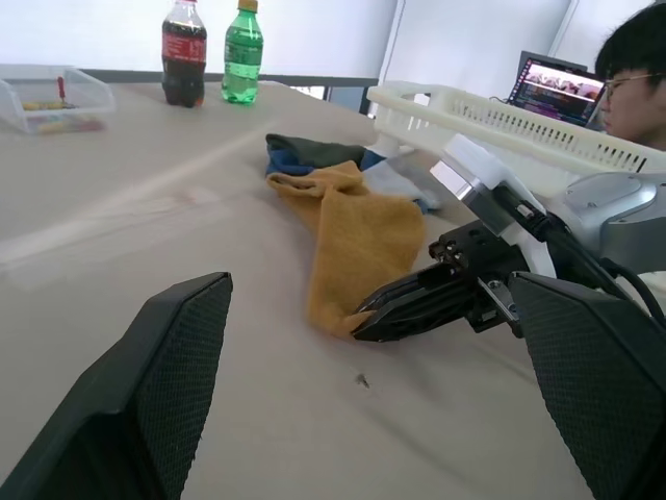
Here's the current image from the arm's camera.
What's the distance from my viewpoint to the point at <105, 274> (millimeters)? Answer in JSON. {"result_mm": 253}
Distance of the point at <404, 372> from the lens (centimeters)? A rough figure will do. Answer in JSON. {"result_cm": 23}
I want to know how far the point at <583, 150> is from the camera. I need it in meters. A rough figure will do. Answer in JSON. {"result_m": 0.58}
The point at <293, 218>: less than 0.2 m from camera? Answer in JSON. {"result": false}
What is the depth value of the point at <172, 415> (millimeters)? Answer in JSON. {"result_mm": 67}
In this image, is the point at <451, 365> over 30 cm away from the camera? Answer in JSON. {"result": false}
